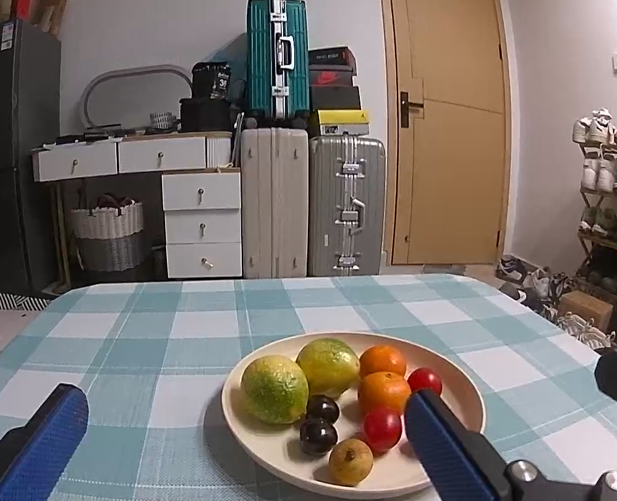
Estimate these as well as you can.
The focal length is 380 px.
From where this photo was taken, how far away is the surface at (489, 398)?
1) 0.30 m 2) 0.16 m
=> 1
how far between the surface at (211, 91) and the surface at (237, 87)
1) 0.13 m 2) 0.20 m
=> 2
For this image, determine the depth of the surface at (129, 99).
1) 0.62 m 2) 1.04 m 3) 1.76 m
=> 3
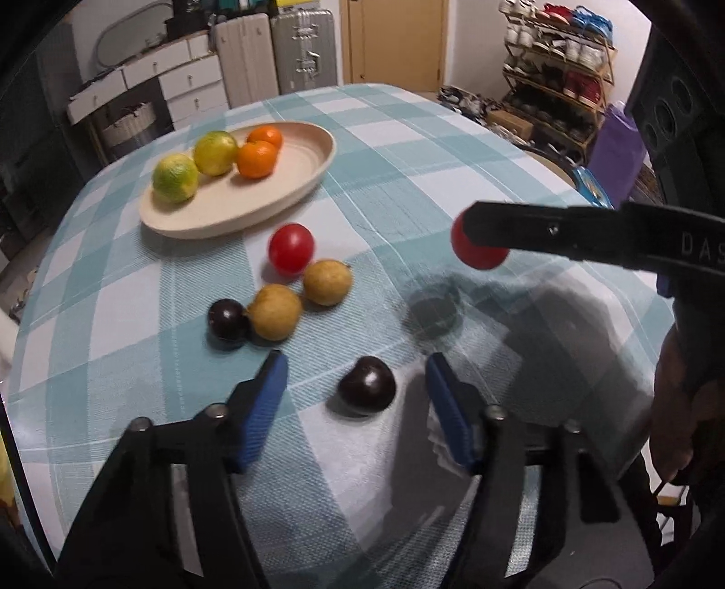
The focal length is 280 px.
From where this photo was taken, how far away is the surface at (443, 139)?
1) 0.30 m 2) 0.51 m
=> 1
how far between the surface at (476, 79) and the surface at (148, 106)
1) 1.10 m 2) 2.33 m
=> 2
For this image, determine the depth of the surface at (401, 202).
1) 0.22 m 2) 0.11 m 3) 0.05 m
=> 1
